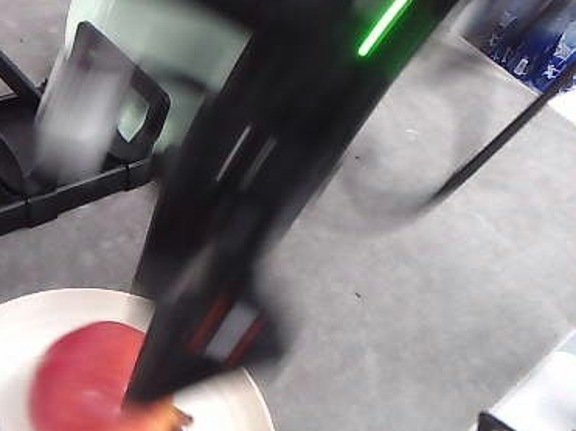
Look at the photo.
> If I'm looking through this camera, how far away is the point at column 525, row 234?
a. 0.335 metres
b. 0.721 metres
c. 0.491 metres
b.
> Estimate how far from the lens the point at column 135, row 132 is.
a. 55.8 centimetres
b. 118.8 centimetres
a.
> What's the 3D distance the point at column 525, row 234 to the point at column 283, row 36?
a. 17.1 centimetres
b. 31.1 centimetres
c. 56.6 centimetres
c.
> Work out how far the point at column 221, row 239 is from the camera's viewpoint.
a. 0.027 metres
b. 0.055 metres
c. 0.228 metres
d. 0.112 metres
c.
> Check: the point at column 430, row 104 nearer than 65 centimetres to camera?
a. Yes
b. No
b.
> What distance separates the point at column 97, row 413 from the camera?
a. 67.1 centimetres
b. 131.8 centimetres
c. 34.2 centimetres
c.
